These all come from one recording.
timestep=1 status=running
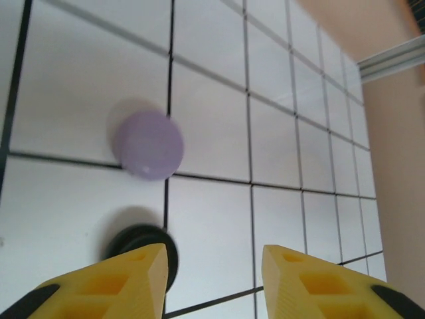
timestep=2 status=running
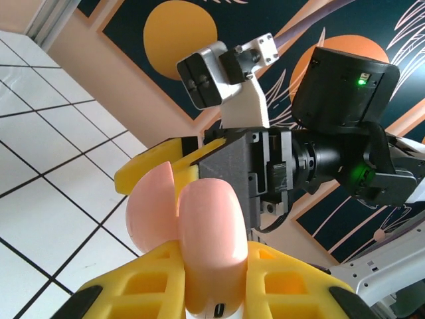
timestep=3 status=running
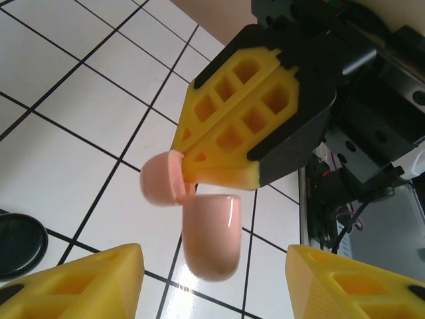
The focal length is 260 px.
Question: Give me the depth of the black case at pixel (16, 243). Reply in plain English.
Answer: In this image, the depth of the black case at pixel (16, 243) is roughly 8 inches.

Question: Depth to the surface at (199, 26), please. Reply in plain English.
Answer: The range from the camera to the surface at (199, 26) is 22 inches.

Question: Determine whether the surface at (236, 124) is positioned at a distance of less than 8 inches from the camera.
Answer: Yes.

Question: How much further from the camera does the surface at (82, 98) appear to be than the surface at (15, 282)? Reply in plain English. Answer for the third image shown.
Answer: The depth offset of the surface at (82, 98) relative to the surface at (15, 282) is 10 inches.

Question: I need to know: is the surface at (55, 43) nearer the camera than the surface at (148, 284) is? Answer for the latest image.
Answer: No.

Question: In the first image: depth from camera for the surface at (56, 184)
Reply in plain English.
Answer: From where the picture was taken, the surface at (56, 184) is about 6 inches away.

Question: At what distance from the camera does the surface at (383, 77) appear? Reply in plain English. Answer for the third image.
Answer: Looking through the camera, the surface at (383, 77) is about 4 inches away.

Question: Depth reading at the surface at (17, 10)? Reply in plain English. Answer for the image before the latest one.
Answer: Looking through the camera, the surface at (17, 10) is about 22 inches away.

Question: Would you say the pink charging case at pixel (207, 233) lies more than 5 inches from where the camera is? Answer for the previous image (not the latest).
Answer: No.

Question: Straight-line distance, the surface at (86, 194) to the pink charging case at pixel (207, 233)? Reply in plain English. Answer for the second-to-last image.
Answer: The pink charging case at pixel (207, 233) lies at a distance from the surface at (86, 194) of about 14 inches.

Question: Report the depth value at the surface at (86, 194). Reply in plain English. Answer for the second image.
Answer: The surface at (86, 194) appears at a camera distance of 15 inches.

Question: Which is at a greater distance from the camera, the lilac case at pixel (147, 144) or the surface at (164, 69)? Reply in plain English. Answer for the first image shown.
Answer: Seen from the camera, of the lilac case at pixel (147, 144) and the surface at (164, 69) the further one is the surface at (164, 69).

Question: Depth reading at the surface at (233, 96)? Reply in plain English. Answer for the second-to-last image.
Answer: The surface at (233, 96) sits 8 inches from the camera.

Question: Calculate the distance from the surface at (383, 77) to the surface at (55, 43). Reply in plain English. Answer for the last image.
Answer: In the real scene, the surface at (383, 77) and the surface at (55, 43) are separated by 14 inches, point to point.

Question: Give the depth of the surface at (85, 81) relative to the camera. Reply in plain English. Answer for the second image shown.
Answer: The surface at (85, 81) appears at a camera distance of 26 inches.

